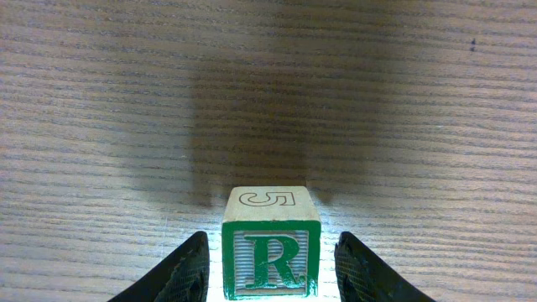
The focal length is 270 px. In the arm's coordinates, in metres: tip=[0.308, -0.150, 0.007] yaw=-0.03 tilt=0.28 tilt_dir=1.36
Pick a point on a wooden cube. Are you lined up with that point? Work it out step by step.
Wooden cube: pixel (271, 226)
Going straight down, the gripper lands at: (267, 247)
Error right in the image ≈ 0.001 m
Error up in the image ≈ 0.014 m
Image right, in the arm's axes = (cos(yaw), sin(yaw)) = (cos(-0.03), sin(-0.03)) = (1.000, -0.030)
Image up, in the arm's axes = (-sin(yaw), cos(yaw)) = (0.030, 1.000)
Move = error right * image right + error up * image up = 0.001 * (1.000, -0.030) + 0.014 * (0.030, 1.000) = (0.001, 0.014) m
Target = tip + move = (0.308, -0.150) + (0.001, 0.014) = (0.309, -0.136) m
Distance to move = sqrt(0.001^2 + 0.014^2) = 0.014 m
Lined up (within 0.02 m)? 0.014 < 0.02, so yes
